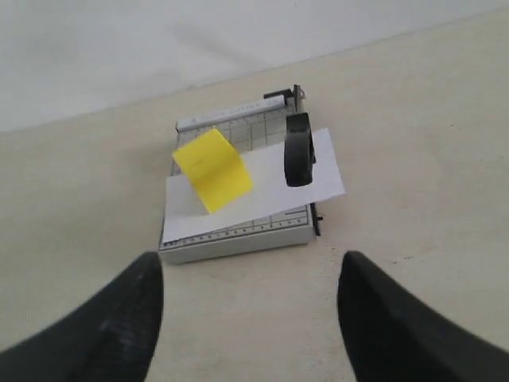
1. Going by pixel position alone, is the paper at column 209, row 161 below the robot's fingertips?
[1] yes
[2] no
[2]
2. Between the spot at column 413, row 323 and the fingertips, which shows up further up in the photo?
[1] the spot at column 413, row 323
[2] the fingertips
[2]
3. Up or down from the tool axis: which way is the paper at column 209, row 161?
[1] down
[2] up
[1]
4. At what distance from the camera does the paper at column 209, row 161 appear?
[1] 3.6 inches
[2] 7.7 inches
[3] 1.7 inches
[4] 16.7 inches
[4]
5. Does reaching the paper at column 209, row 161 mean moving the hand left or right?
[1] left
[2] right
[1]
